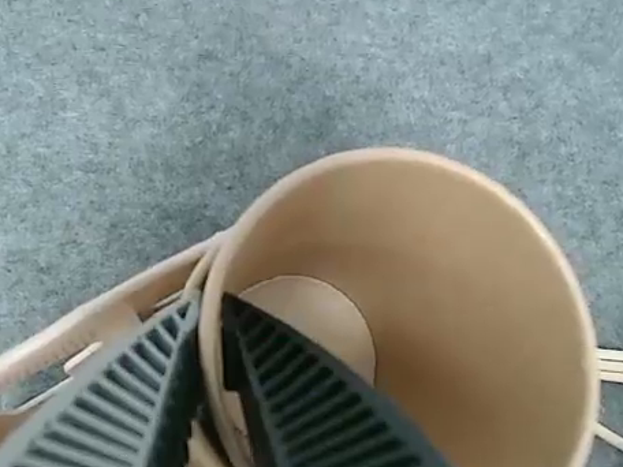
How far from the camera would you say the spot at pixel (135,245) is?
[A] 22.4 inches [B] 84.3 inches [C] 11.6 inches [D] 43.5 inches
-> C
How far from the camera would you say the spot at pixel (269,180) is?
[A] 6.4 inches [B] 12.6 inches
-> B
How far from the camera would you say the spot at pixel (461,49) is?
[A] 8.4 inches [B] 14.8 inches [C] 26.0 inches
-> B
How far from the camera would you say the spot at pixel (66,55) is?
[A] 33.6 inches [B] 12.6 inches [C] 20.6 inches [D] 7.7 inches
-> B
